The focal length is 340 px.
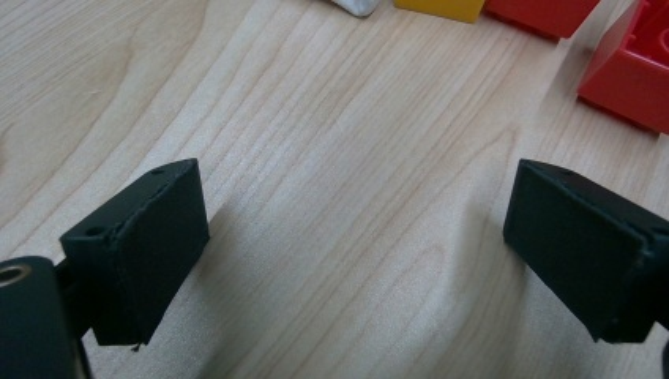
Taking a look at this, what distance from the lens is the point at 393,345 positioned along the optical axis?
8.7 centimetres

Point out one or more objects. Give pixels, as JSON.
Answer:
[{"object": "yellow brick", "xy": [442, 7]}]

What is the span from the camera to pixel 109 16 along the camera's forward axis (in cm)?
12.9

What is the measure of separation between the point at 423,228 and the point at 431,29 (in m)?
0.079

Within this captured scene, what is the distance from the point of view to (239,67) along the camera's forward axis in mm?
121

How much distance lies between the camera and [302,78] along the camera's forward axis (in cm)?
12.0

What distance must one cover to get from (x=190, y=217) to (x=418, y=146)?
0.233 feet

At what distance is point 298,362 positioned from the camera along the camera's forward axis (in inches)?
3.35

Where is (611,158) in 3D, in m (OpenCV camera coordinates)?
(0.089, -0.010, 0.109)

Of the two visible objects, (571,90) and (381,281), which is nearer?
(381,281)

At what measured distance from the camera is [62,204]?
0.100m

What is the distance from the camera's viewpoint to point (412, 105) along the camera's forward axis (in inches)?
4.56

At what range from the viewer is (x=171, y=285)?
6.7cm

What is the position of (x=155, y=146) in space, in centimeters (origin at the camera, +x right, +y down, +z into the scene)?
(-5.7, -1.4, 10.8)

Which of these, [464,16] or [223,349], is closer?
[223,349]

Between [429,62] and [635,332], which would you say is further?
[429,62]

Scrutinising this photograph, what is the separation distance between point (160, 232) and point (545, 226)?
77mm

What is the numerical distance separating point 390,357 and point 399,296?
0.015 meters
